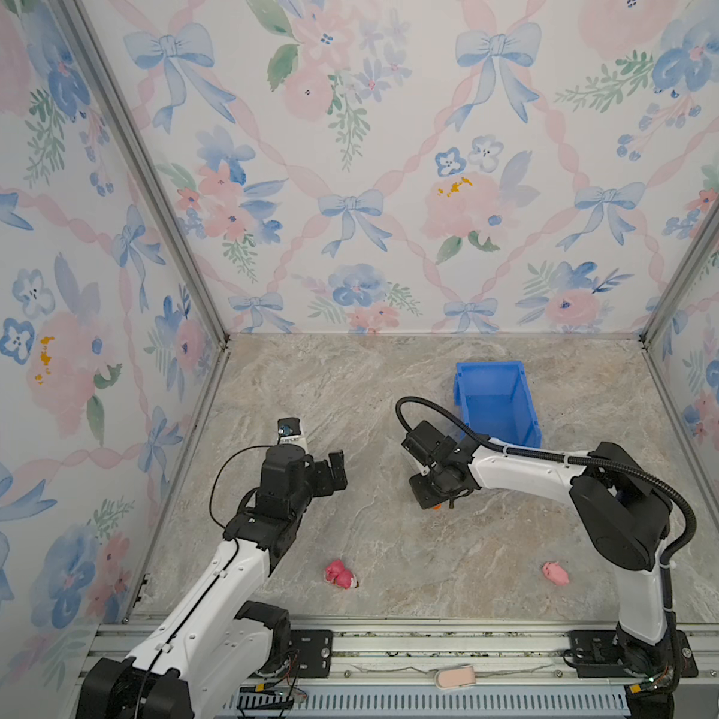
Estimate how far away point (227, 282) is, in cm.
112.3
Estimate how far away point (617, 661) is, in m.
0.739
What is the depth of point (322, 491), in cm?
77.1
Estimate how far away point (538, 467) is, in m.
0.579
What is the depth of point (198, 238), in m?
1.028
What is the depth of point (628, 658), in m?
0.670
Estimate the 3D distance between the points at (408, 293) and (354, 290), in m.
0.141
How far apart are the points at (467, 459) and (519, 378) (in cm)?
40.4
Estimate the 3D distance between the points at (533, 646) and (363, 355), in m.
0.751
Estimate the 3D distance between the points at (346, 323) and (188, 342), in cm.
39.9
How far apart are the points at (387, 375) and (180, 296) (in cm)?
53.2
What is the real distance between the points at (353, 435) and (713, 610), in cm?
77.0
